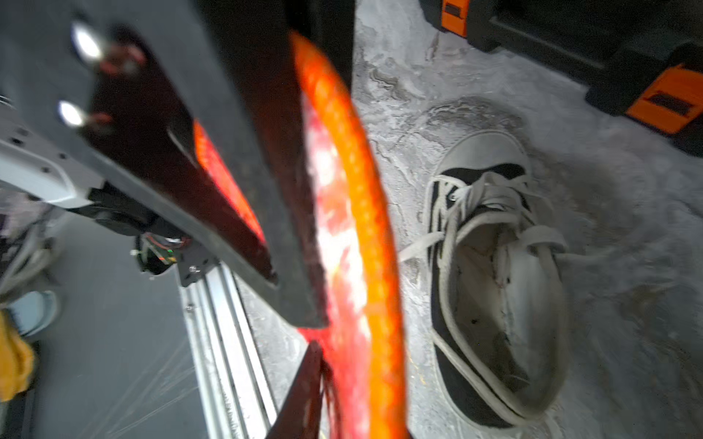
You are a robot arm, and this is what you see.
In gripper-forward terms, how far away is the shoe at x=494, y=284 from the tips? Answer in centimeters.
Approx. 10.8 cm.
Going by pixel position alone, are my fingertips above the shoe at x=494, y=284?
No.
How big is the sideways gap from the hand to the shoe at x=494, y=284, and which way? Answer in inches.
Roughly 5.3 in right for the shoe at x=494, y=284.
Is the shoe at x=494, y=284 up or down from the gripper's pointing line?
Go down.
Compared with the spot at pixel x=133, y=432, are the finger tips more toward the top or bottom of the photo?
The finger tips are closer to the top edge than the spot at pixel x=133, y=432.
